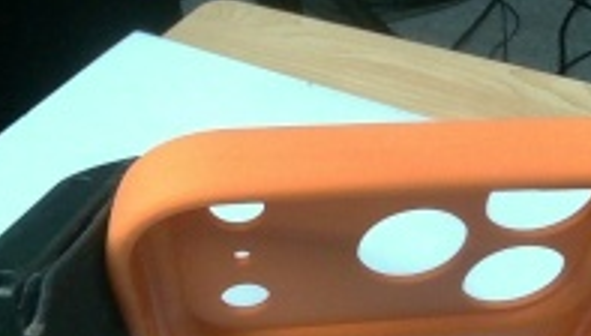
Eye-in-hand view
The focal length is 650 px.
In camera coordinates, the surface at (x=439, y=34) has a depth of 61.7 inches.
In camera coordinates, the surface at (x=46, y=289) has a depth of 2.6 inches.
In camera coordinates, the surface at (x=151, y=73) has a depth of 21.0 inches.
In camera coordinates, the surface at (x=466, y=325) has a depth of 3.7 inches.
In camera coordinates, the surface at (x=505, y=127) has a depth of 2.9 inches.
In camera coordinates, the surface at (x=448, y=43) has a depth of 60.4 inches.
